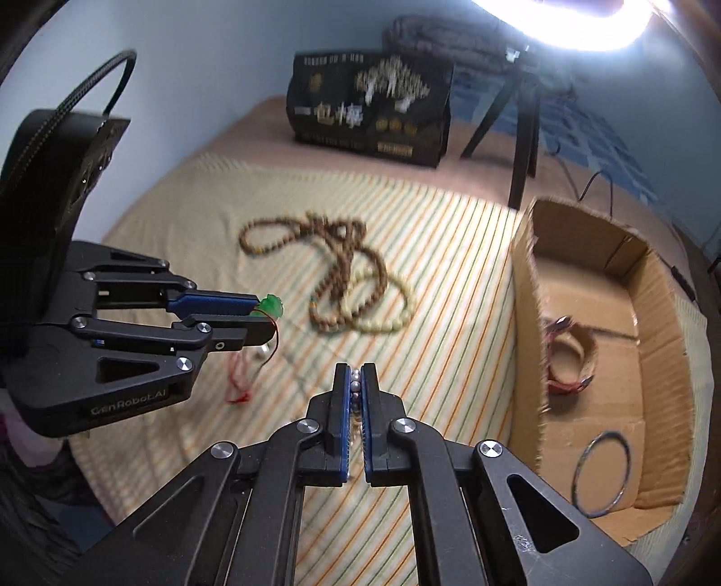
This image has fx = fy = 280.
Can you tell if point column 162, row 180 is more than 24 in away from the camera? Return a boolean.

false

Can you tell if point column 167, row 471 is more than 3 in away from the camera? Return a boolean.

true

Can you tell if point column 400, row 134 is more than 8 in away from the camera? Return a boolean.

true

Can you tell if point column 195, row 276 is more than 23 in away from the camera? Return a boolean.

false

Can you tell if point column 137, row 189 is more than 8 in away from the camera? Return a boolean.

true

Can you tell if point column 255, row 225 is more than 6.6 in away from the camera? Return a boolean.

true

